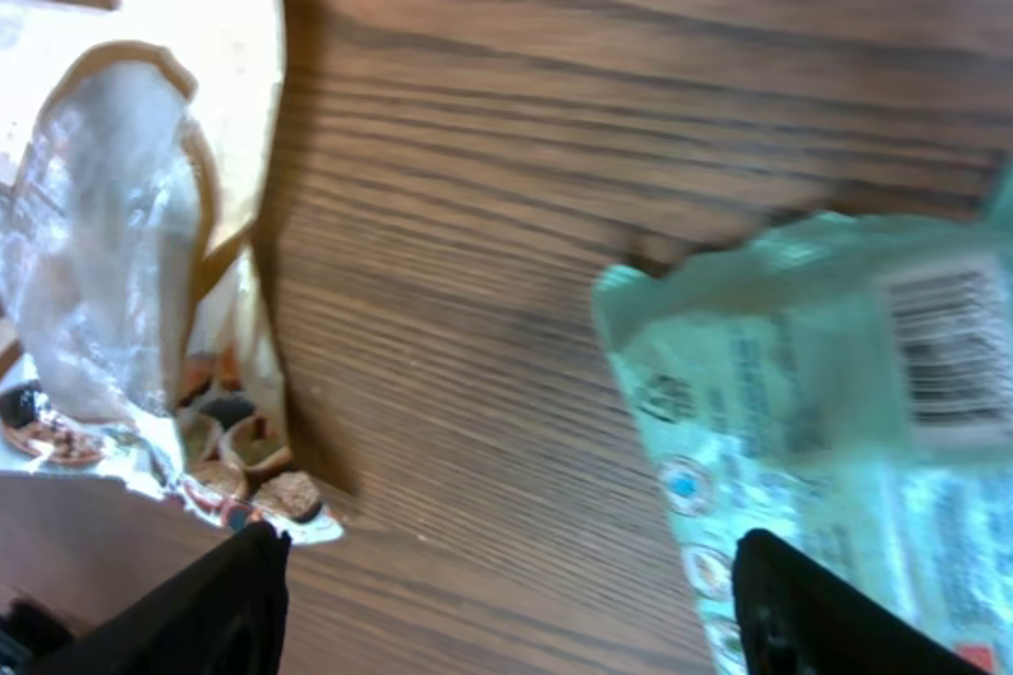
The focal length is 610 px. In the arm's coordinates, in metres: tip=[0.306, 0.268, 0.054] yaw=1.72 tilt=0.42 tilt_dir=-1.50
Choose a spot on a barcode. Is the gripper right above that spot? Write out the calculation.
Barcode: pixel (946, 300)
Going straight down, the gripper lands at: (630, 390)
Gap right in the picture ~ 0.054 m
Gap up in the picture ~ 0.037 m
Picture right, in the arm's axes = (cos(yaw), sin(yaw)) = (cos(1.72), sin(1.72)) = (-0.149, 0.989)
Picture up, in the arm's axes = (-sin(yaw), cos(yaw)) = (-0.989, -0.149)
Move = gap right * picture right + gap up * picture up = 0.054 * (-0.149, 0.989) + 0.037 * (-0.989, -0.149) = (-0.045, 0.048) m
New position = tip + move = (0.306, 0.268) + (-0.045, 0.048) = (0.261, 0.316) m
Distance to move = sqrt((-0.045)**2 + 0.048**2) = 0.066 m
Lined up (within 0.02 m)? 0.066 >= 0.02, so no
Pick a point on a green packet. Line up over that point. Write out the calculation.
Green packet: pixel (858, 362)
Going straight down, the gripper lands at: (630, 390)
Gap right in the picture ~ 0.043 m
Gap up in the picture ~ 0.026 m
Picture right, in the arm's axes = (cos(yaw), sin(yaw)) = (cos(1.72), sin(1.72)) = (-0.149, 0.989)
Picture up, in the arm's axes = (-sin(yaw), cos(yaw)) = (-0.989, -0.149)
Move = gap right * picture right + gap up * picture up = 0.043 * (-0.149, 0.989) + 0.026 * (-0.989, -0.149) = (-0.032, 0.039) m
New position = tip + move = (0.306, 0.268) + (-0.032, 0.039) = (0.274, 0.307) m
Distance to move = sqrt((-0.032)**2 + 0.039**2) = 0.050 m
Lined up before the move (within 0.02 m)? 0.050 >= 0.02, so no
